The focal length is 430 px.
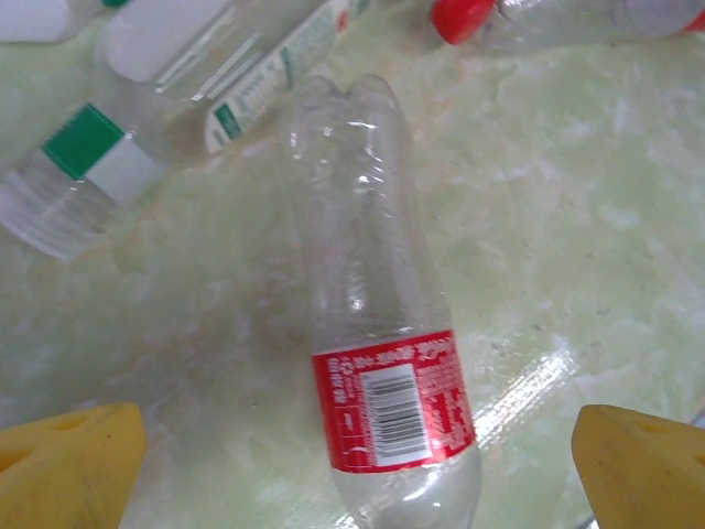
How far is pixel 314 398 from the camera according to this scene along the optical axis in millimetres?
212

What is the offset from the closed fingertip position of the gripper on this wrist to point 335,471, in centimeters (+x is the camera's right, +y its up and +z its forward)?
(-0.8, -5.1, 7.4)

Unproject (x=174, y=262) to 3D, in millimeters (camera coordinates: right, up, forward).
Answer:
(-88, 1, 215)

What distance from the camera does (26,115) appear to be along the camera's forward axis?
21.8cm

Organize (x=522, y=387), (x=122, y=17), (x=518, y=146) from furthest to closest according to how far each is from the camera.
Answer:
1. (x=518, y=146)
2. (x=522, y=387)
3. (x=122, y=17)

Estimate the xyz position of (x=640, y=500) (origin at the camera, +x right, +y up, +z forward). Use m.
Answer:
(0.050, -0.041, 0.074)

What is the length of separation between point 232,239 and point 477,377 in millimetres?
144

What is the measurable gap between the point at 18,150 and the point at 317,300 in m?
0.17

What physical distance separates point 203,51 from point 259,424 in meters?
0.20

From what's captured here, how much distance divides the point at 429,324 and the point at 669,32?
23.8 cm

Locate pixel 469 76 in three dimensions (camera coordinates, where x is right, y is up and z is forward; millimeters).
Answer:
(69, 110, 252)

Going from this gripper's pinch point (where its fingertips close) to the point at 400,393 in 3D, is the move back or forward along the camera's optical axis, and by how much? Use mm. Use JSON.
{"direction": "forward", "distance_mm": 64}

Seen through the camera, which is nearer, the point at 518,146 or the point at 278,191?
the point at 278,191

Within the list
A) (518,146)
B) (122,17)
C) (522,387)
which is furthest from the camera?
(518,146)

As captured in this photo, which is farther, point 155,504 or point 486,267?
point 486,267

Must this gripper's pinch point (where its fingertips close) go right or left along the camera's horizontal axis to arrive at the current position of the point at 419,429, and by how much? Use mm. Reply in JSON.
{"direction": "right", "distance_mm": 23}

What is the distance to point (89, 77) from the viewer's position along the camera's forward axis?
0.23 meters

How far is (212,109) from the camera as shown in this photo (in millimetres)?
176

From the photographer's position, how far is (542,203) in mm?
244

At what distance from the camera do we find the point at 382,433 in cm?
15.8

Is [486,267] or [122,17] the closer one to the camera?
[122,17]

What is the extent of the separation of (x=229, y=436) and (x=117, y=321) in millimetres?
77

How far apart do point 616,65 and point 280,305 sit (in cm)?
25.1

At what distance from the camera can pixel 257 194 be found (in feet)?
0.74

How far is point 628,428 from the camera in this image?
0.08 meters

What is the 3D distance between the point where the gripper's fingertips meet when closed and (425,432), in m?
0.07

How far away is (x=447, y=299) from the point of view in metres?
0.23
